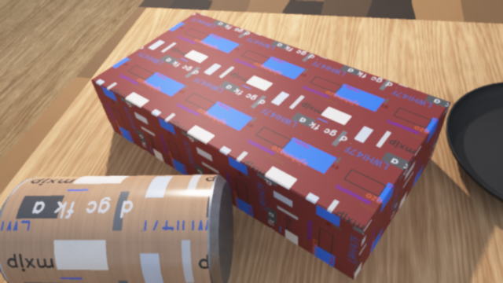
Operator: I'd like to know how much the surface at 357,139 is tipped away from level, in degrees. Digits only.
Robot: 0
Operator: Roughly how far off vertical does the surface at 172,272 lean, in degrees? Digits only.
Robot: 20
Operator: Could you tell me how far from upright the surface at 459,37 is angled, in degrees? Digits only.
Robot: 90
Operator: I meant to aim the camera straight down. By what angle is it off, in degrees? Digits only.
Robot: 44
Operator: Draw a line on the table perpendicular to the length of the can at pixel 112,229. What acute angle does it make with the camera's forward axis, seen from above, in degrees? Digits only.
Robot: 3
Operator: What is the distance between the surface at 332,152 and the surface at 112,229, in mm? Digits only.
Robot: 130
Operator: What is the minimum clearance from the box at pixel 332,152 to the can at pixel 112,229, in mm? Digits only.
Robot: 7
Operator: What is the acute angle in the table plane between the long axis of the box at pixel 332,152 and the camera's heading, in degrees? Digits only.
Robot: 47
